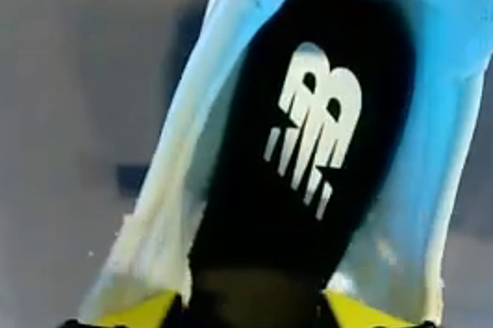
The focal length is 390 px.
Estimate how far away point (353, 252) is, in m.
0.141
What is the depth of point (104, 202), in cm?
18.0
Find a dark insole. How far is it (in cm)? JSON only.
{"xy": [323, 97], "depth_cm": 13.1}
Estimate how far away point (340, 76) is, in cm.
12.9
